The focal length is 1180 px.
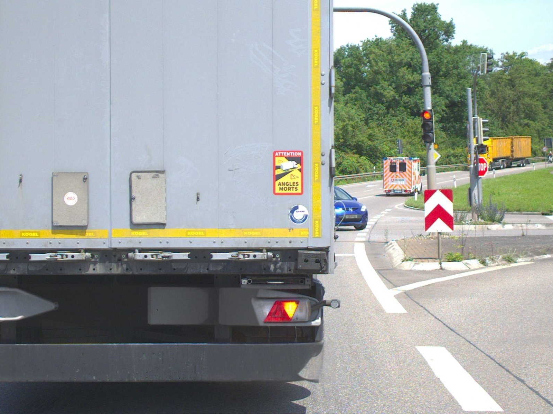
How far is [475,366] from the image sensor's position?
9.89 meters

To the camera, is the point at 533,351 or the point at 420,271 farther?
the point at 420,271

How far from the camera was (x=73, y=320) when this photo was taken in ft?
22.5

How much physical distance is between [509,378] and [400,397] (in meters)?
1.25

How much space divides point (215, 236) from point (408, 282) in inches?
459

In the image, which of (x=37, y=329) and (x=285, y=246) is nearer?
(x=285, y=246)

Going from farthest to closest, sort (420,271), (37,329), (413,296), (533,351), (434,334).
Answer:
(420,271), (413,296), (434,334), (533,351), (37,329)

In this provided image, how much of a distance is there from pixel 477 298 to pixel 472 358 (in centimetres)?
551

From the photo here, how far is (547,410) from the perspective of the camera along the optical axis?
8.07 metres

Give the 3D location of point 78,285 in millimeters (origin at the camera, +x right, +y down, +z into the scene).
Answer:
(-1461, 576, 8732)

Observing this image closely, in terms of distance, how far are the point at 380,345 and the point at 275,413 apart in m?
4.23

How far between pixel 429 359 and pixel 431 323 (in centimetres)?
279

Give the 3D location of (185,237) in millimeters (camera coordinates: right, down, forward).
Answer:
(-514, 173, 6648)

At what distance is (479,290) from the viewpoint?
16.8 meters

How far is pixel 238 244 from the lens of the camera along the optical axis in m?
6.66

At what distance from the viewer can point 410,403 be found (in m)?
8.17

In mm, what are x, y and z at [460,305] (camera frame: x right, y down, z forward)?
(2312, 1230, 14922)

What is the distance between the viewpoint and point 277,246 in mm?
6688

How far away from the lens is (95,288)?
9.11 meters

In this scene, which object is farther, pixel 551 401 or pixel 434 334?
pixel 434 334

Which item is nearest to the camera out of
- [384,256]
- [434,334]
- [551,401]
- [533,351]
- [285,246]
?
[285,246]

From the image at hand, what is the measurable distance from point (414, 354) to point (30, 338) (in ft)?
14.1

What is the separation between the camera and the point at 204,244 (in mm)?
6670
